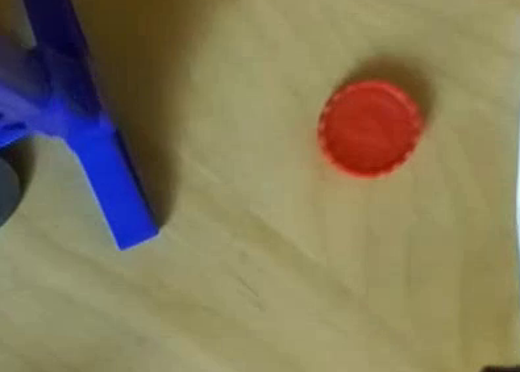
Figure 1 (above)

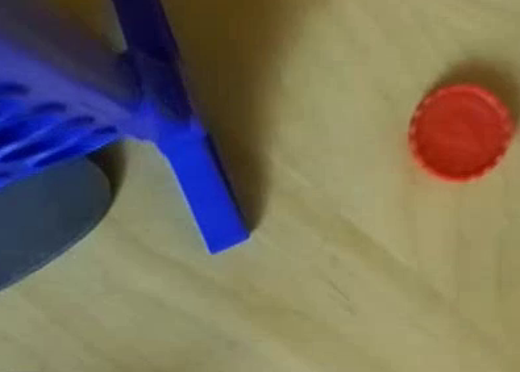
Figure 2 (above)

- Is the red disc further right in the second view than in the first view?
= yes
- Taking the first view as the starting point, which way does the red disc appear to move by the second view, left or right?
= right
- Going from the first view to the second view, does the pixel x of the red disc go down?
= no
